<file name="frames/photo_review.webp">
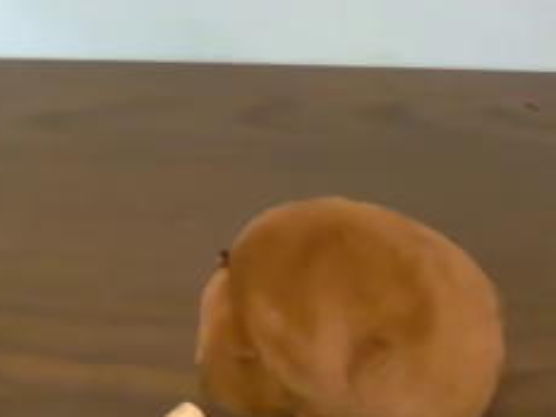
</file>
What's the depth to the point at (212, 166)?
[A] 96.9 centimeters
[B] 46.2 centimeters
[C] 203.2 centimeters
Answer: [B] 46.2 centimeters
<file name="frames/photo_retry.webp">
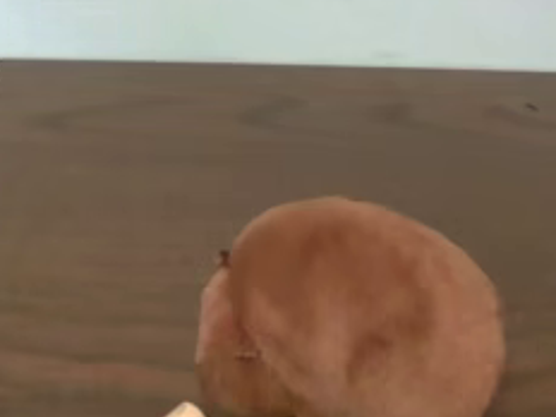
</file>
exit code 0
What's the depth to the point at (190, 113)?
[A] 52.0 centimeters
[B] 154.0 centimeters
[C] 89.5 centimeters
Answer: [A] 52.0 centimeters
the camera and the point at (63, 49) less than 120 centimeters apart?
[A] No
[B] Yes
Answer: [B] Yes
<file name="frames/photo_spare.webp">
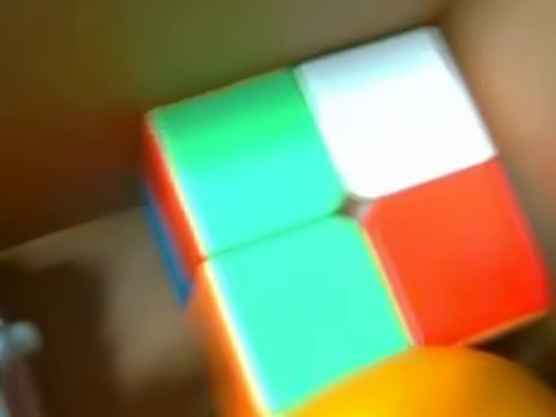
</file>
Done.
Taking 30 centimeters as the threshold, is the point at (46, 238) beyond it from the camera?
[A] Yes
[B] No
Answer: [B] No
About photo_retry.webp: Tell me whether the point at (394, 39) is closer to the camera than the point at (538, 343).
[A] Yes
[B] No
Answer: [B] No
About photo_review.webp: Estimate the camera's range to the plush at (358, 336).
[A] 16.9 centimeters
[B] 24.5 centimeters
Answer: [B] 24.5 centimeters
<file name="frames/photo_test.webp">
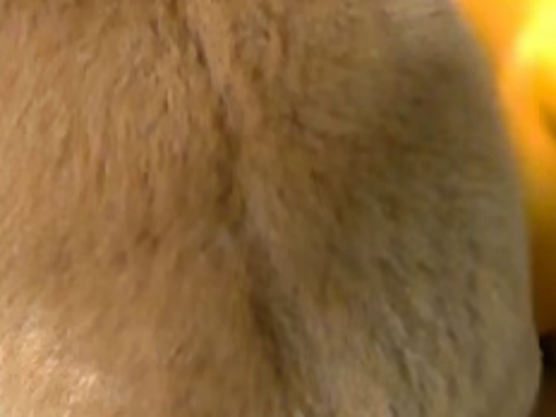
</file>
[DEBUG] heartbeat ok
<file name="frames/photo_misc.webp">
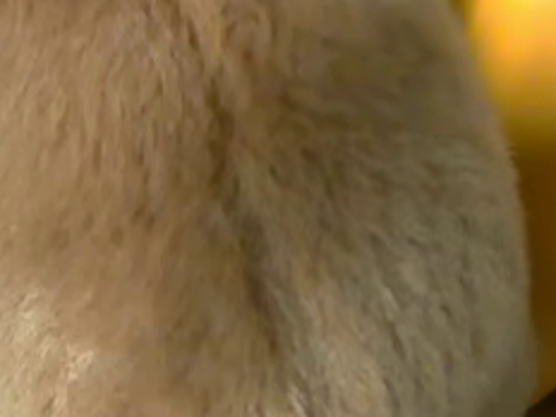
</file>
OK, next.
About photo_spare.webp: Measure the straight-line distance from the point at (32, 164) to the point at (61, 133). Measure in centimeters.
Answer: 1.0 centimeters
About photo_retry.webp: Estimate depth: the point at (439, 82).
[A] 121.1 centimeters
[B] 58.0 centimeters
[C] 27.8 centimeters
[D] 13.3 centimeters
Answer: [B] 58.0 centimeters
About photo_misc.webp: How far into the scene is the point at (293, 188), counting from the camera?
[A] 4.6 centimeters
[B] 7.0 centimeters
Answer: [B] 7.0 centimeters
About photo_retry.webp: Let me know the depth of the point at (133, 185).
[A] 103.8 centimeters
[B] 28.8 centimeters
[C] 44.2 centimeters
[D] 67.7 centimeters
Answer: [C] 44.2 centimeters
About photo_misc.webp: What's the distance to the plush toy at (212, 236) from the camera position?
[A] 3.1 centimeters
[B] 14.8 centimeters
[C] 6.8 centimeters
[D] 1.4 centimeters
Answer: [C] 6.8 centimeters
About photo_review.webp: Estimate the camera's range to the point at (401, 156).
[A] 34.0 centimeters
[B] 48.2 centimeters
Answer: [B] 48.2 centimeters
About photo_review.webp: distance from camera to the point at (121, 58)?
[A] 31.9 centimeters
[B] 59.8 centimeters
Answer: [B] 59.8 centimeters
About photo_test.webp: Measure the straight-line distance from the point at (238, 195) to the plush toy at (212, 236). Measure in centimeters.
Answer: 0.4 centimeters
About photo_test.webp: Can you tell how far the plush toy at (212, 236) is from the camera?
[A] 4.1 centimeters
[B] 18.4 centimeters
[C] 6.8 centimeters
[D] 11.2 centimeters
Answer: [C] 6.8 centimeters
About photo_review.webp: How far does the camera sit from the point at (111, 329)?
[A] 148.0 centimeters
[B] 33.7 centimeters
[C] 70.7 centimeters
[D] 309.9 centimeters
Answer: [B] 33.7 centimeters
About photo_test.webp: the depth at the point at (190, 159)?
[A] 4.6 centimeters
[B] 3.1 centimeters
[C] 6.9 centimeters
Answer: [C] 6.9 centimeters
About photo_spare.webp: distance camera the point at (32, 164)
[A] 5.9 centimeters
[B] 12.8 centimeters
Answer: [B] 12.8 centimeters
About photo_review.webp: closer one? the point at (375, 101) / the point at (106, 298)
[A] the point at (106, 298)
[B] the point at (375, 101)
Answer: [A] the point at (106, 298)
